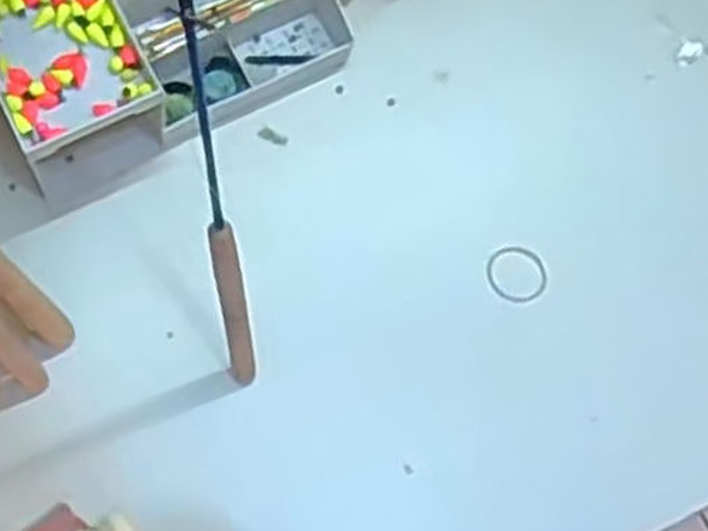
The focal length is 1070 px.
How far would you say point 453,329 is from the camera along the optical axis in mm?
708

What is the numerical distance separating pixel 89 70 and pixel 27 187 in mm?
105

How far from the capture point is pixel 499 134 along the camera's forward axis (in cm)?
73.3

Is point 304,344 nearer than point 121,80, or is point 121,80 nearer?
point 121,80

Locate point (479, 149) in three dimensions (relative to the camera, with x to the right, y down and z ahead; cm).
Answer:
(8.0, -7.7, 72.9)

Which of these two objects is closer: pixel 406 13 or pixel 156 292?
pixel 156 292

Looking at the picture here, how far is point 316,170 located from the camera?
2.344 feet

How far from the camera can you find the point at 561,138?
0.74m

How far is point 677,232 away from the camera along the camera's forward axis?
29.41 inches

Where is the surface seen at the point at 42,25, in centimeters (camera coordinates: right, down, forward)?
(-18.7, -14.5, 62.0)

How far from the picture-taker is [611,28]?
2.506 ft

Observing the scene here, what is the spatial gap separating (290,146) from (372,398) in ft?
0.57

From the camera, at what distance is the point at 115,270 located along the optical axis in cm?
66.5

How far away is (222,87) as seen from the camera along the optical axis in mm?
709

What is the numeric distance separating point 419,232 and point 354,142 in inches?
2.89

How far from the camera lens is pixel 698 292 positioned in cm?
74.2

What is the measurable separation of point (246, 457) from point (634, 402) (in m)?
0.24

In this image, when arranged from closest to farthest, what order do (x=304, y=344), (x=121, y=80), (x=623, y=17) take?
(x=121, y=80), (x=304, y=344), (x=623, y=17)

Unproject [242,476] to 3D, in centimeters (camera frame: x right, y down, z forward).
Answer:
(-7.2, 13.4, 68.2)

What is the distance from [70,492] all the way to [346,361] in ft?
0.64

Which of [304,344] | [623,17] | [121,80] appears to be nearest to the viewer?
[121,80]

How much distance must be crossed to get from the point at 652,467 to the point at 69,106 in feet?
1.38
